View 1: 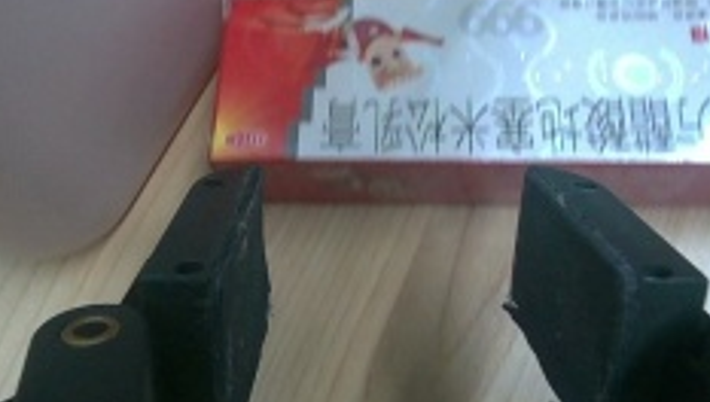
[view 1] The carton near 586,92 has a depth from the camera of thirteen centimetres.
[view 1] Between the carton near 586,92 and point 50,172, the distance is ten centimetres.
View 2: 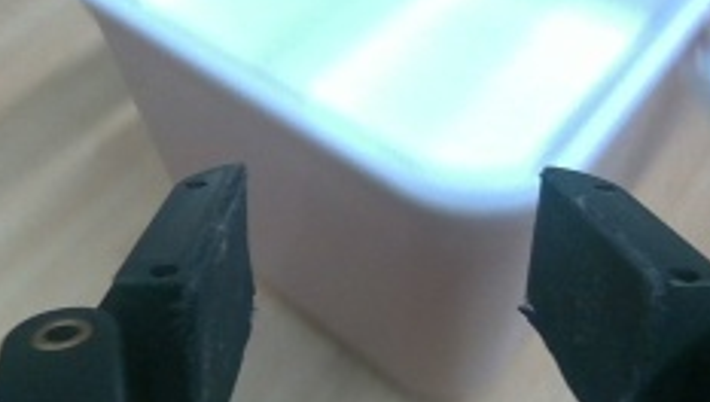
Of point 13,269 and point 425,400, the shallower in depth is point 425,400.
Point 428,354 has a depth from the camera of twenty-one centimetres.
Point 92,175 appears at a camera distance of thirty-one centimetres.
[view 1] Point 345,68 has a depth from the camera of thirteen centimetres.
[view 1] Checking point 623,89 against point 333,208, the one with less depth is point 623,89.
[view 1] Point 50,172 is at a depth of twelve centimetres.
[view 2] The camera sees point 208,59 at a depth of seventeen centimetres.
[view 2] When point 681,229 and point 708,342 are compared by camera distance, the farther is point 681,229.
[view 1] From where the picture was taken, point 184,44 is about fourteen centimetres away.
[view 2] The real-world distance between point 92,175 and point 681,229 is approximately twenty-six centimetres.
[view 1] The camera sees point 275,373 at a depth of thirteen centimetres.
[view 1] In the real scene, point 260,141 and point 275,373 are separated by five centimetres, point to point.
